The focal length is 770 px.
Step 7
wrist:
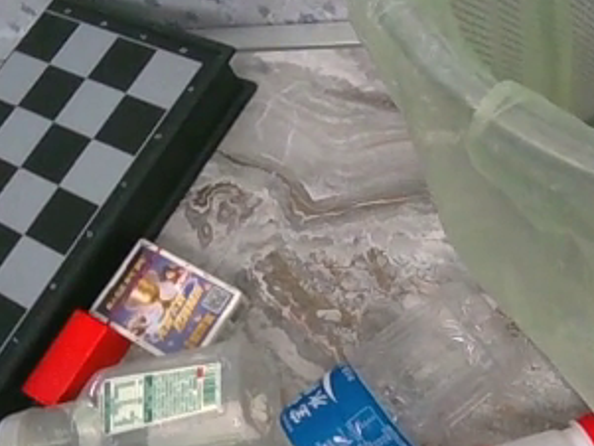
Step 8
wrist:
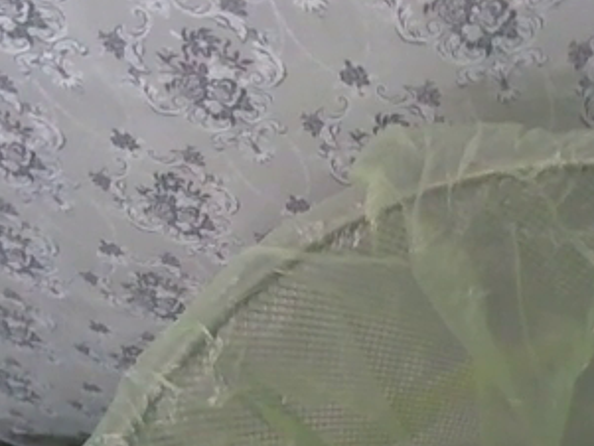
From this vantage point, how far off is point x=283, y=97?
13.4 inches

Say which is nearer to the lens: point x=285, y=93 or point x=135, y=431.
point x=135, y=431

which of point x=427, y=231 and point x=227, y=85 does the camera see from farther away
point x=227, y=85

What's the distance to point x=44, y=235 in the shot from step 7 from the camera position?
20.5 inches

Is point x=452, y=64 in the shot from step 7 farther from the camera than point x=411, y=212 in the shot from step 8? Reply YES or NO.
NO

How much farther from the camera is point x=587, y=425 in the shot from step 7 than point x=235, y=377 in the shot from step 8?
3.9 inches

